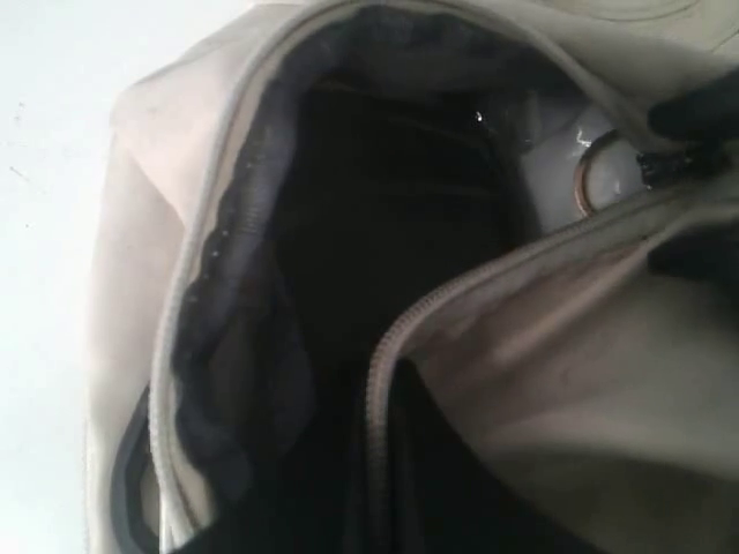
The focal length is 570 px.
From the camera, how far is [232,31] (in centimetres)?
32.4

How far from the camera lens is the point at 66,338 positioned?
303mm

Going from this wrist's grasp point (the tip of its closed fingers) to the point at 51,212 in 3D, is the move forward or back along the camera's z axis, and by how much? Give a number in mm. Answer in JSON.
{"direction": "forward", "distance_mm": 212}

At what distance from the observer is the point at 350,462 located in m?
0.08

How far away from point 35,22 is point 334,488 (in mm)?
431

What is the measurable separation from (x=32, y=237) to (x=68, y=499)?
0.485 ft

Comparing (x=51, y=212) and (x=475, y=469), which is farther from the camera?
(x=51, y=212)

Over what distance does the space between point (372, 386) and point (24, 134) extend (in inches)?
13.78

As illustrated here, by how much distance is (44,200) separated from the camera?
13.26 inches

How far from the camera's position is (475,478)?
0.07 m

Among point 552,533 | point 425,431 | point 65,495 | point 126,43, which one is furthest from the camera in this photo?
point 126,43

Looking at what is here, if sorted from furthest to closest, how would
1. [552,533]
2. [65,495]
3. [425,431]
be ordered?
1. [65,495]
2. [425,431]
3. [552,533]

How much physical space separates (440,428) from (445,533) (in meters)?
0.03

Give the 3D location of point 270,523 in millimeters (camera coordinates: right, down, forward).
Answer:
(-11, 31, 64)

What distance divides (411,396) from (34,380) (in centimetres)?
27.7

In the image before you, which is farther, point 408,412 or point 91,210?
point 91,210

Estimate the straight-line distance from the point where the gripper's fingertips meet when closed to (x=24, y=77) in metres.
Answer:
0.37

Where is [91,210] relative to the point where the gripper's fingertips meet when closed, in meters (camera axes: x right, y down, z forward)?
(-0.157, -0.055, 0.202)

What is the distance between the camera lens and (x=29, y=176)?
34.7 cm

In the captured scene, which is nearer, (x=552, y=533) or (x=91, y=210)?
(x=552, y=533)

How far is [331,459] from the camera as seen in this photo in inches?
3.13

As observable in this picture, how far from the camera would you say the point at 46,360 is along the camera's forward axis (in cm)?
30.3

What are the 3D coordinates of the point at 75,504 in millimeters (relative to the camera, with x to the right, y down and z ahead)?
(-139, 120, 272)

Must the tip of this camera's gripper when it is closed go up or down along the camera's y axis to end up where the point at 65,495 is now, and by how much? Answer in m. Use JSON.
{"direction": "down", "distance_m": 0.086}

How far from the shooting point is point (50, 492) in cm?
27.9

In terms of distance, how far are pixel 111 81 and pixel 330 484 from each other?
341 mm

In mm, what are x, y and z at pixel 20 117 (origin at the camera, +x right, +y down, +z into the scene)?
(-221, -86, 366)
